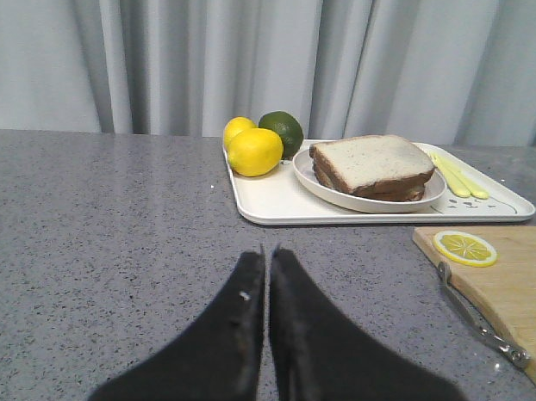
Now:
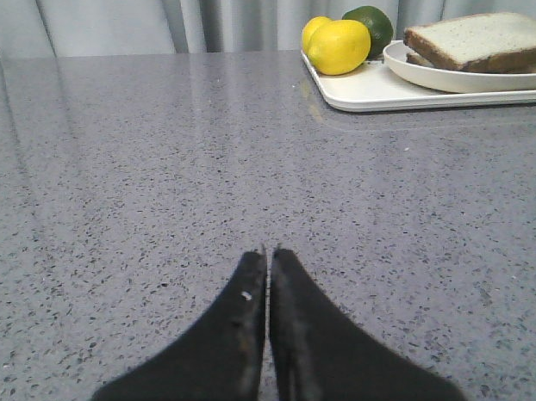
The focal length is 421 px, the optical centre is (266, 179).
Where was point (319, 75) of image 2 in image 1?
[236, 177]
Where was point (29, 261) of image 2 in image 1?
out of view
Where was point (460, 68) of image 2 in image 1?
[351, 192]
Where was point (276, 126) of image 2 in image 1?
[191, 238]
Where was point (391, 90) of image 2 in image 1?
[296, 201]
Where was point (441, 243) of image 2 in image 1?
hidden
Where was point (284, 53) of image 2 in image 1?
[208, 142]
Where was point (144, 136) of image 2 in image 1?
[61, 245]
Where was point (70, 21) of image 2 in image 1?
out of view
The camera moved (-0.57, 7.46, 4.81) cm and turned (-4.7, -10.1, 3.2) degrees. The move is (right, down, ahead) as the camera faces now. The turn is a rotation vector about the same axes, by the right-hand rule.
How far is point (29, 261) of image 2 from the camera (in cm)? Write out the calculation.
Match in image 1: out of view, so can't triangulate
Depth ~ 22.9 cm
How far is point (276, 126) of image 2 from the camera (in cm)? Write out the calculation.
Match in image 1: (191, 238)
Lens distortion: small
Without the rotation = (191, 238) rotated by (4.7, 10.1, -3.2) degrees = (269, 204)
Parallax in y = 204 - 126 = 78 px
Pixels from centre = 204 - 179 = 25 px
Depth = (focal length * move down - pixels from centre * move ahead) / parallax = (421 * 7.46 - 25 * 4.81) / 78 = (3140.66 - 120.25) / 78 = 3020.41 / 78 = 38.7 cm
